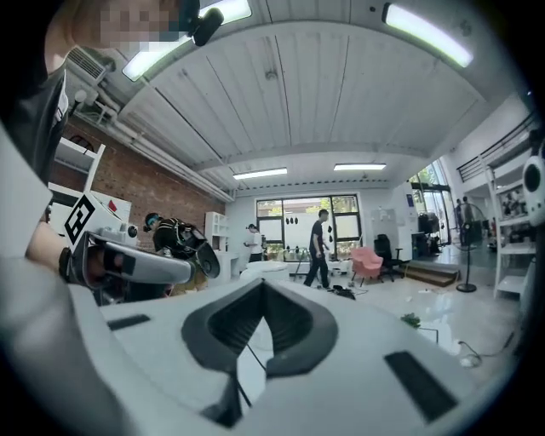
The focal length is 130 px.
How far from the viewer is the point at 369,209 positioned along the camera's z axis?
136.35 inches

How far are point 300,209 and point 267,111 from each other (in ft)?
10.576

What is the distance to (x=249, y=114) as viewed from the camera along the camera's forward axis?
1.595 m

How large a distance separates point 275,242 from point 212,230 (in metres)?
2.087

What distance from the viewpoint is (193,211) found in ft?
10.057

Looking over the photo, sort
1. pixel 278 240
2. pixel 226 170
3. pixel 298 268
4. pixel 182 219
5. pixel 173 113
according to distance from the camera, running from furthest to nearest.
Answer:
pixel 278 240
pixel 298 268
pixel 226 170
pixel 182 219
pixel 173 113

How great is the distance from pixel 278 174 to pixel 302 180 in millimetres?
834

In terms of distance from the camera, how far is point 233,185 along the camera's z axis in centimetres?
405.6

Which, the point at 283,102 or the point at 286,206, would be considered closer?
the point at 283,102

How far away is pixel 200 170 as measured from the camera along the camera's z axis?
8.982ft

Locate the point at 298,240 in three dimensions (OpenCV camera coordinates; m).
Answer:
(1.090, 0.752, 4.176)

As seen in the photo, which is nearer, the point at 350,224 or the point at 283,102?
the point at 283,102

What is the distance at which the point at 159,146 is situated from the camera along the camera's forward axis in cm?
197.1

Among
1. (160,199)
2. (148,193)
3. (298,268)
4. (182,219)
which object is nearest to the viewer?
(148,193)

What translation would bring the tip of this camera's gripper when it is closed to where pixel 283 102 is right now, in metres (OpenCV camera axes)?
(0.255, -1.621, 1.286)

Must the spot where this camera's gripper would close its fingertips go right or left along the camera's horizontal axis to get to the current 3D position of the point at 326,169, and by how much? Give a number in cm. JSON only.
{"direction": "right", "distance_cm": 159.3}

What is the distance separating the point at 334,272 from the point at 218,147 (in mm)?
4216

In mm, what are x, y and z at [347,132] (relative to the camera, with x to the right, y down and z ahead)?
(1438, -1502, 1784)

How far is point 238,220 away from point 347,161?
369.1 cm

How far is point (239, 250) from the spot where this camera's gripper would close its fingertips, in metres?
4.343

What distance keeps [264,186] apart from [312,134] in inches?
96.59

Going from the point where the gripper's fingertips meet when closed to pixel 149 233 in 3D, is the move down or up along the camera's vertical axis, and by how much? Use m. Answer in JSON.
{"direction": "down", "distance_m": 0.234}

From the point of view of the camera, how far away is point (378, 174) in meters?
2.998

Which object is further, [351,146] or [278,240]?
[278,240]

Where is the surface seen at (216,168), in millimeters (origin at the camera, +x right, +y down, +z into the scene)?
(-1098, -1120, 2682)

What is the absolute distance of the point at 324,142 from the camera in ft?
6.973

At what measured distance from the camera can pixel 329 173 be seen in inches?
128.59
